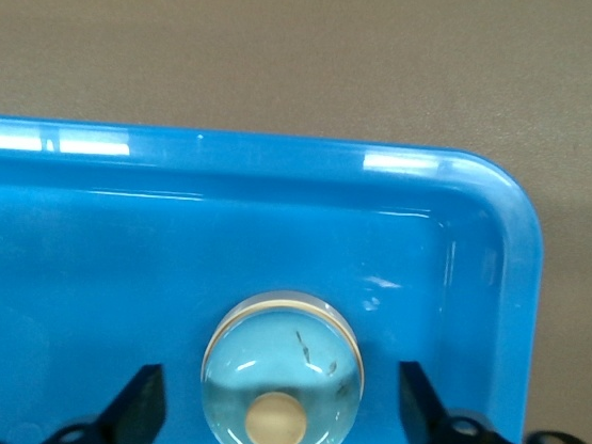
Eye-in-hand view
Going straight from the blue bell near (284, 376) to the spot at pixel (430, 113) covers twelve centimetres.
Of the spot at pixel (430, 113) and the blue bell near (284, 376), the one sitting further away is the spot at pixel (430, 113).
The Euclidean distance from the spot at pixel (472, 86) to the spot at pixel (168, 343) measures seventeen centimetres.
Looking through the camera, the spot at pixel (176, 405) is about eighteen centimetres away.
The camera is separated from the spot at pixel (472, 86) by seventeen centimetres.
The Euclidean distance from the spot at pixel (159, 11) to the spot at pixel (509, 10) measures fourteen centimetres.
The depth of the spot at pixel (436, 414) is eleven centimetres.
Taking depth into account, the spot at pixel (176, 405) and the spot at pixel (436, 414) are eleven centimetres apart.
